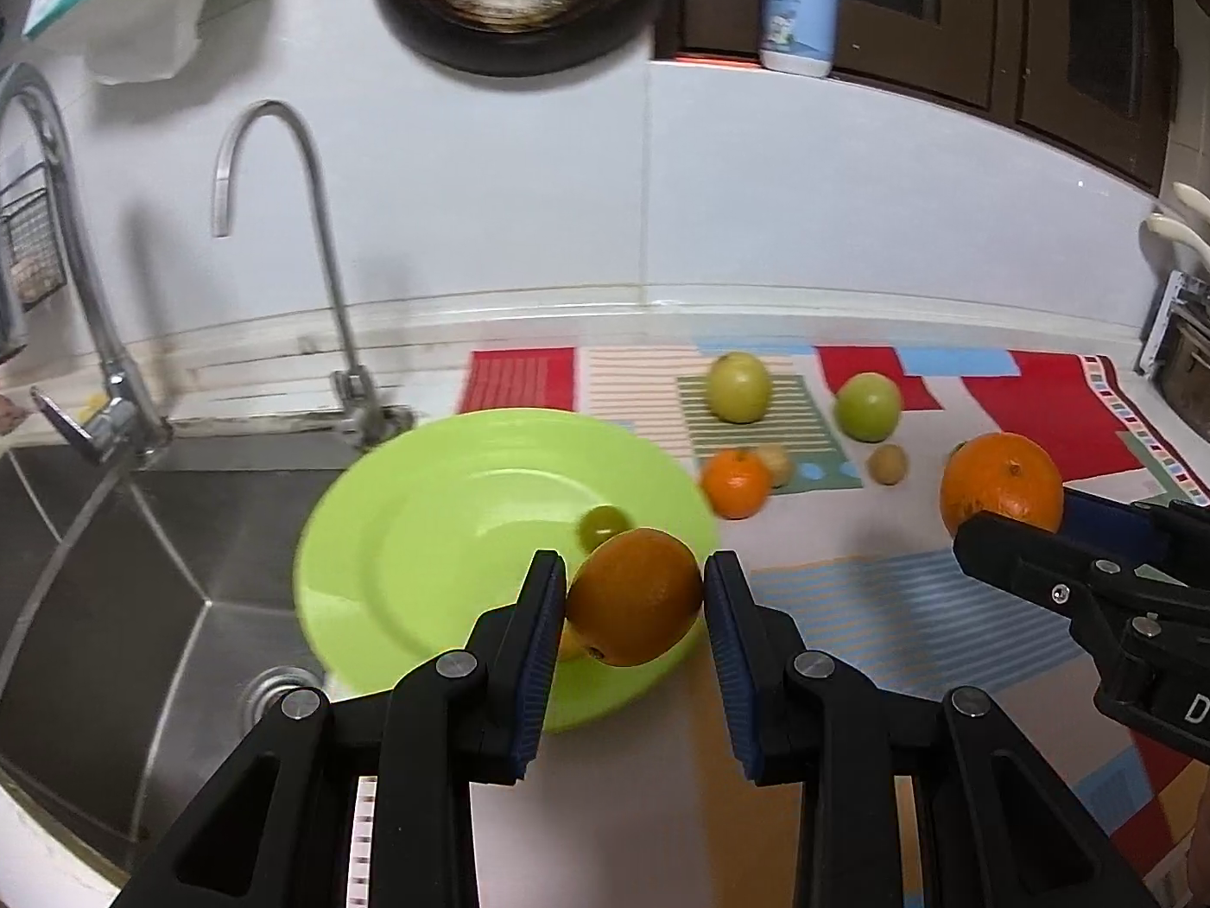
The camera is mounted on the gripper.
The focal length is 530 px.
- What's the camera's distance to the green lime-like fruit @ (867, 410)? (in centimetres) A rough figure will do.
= 34
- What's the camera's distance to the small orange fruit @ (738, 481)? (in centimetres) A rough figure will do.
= 28
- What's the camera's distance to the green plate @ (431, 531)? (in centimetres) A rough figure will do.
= 27
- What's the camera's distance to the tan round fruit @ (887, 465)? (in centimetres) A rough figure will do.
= 32
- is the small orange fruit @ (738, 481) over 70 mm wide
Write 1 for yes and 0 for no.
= 0
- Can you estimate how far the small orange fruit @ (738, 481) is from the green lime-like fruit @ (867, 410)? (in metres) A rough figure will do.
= 0.13
